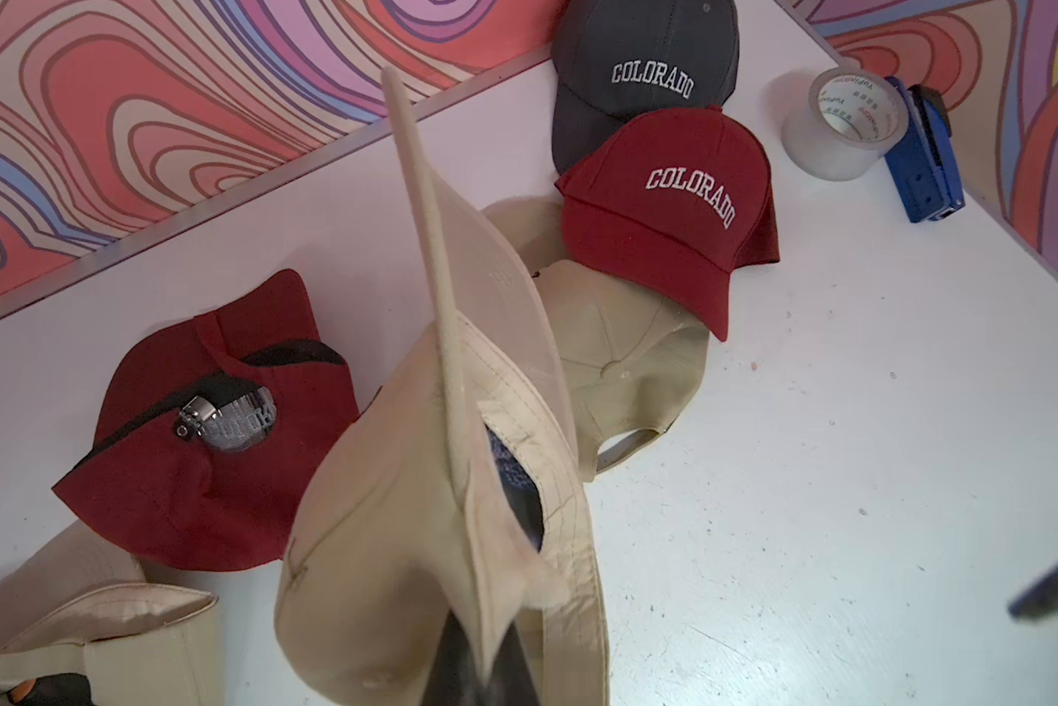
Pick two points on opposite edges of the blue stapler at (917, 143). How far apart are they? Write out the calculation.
Real span ≈ 13.9 cm
Edge pixels: (905, 86), (935, 220)
Span in pixels = sqrt((935 - 905)^2 + (220 - 86)^2) = 137 px
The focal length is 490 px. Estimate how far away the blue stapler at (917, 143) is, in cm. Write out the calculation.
Distance = focal length * real span / span in pixels = 490 * 13.9 / 137 = 49.7 cm
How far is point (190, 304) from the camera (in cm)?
45.9
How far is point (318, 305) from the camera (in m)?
0.462
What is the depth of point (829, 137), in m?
0.486
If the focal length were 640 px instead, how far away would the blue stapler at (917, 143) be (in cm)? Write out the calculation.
Distance = focal length * real span / span in pixels = 640 * 13.9 / 137 = 64.9 cm
